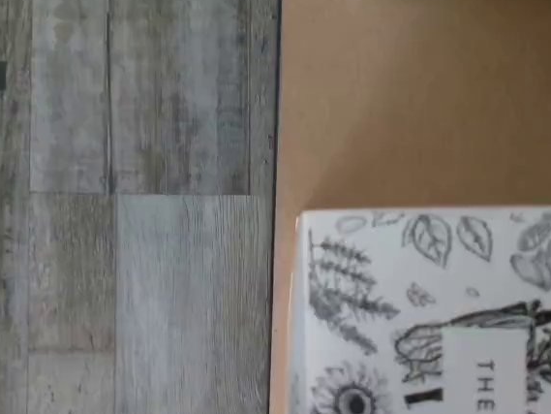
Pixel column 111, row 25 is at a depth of 14.4 in.
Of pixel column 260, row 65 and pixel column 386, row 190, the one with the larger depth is pixel column 260, row 65.
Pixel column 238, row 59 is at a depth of 14.4 in.
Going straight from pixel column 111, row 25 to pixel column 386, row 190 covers 8.0 in.
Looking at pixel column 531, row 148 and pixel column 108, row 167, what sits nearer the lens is pixel column 531, row 148.
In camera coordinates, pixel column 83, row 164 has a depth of 14.3 in.
